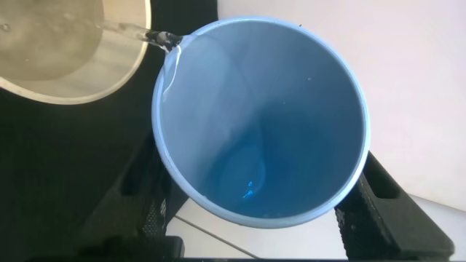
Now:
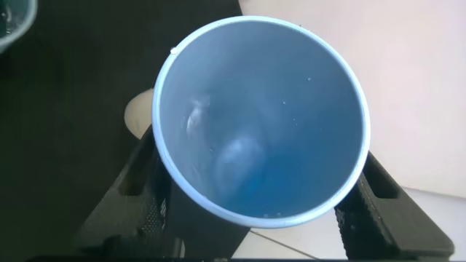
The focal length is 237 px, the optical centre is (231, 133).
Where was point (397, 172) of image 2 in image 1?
hidden
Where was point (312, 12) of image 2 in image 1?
out of view
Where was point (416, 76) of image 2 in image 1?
[412, 47]
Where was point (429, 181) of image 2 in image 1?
hidden
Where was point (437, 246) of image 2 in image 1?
on the gripper
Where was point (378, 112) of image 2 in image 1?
hidden
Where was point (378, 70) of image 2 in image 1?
[371, 32]
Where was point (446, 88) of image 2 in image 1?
[438, 69]
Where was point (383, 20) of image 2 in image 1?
out of view
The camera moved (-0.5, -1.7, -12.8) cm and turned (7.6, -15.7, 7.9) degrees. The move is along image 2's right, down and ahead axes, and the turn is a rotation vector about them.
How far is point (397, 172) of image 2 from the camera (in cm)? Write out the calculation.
In image 1: hidden, so can't triangulate
Depth by eye ≈ 48.3 cm
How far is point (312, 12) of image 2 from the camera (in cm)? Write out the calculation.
In image 1: out of view, so can't triangulate
Depth by eye ≈ 38.8 cm
